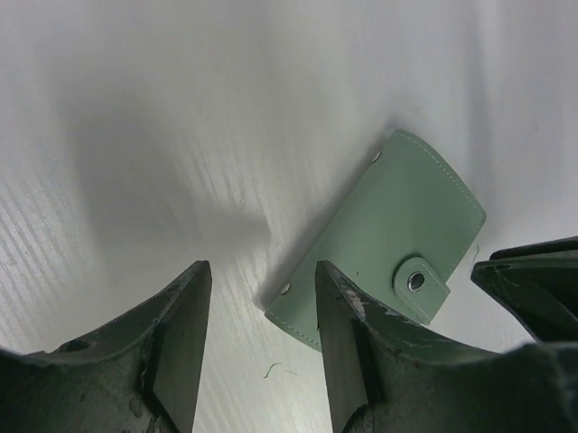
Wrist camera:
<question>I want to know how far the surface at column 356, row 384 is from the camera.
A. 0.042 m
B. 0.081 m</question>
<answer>B.</answer>
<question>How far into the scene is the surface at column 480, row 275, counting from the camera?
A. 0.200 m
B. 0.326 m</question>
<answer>A.</answer>
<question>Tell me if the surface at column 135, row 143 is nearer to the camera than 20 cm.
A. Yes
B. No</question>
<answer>A.</answer>
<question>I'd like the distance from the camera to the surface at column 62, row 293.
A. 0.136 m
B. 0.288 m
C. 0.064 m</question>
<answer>A.</answer>
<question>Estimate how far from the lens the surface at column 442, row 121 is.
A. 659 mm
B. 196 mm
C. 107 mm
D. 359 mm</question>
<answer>B.</answer>
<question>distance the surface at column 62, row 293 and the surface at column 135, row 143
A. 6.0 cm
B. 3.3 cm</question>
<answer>A.</answer>
